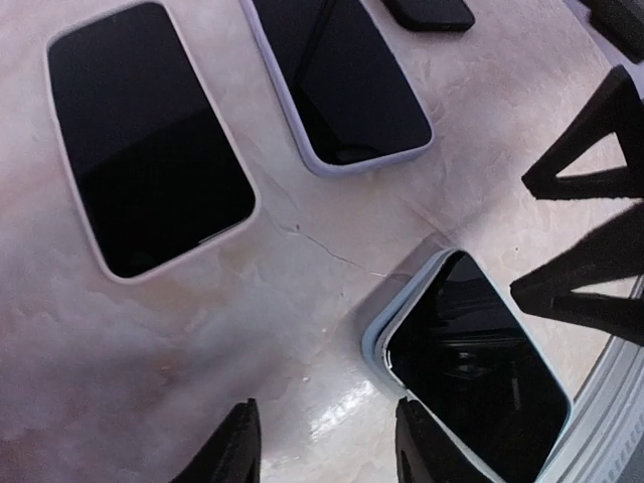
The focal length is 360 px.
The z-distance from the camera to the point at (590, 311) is 101 mm.
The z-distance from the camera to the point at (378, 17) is 207 mm.
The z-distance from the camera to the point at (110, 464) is 115 mm.
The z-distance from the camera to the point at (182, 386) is 133 mm.
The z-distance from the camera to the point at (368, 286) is 164 mm.
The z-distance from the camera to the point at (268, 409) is 141 mm.
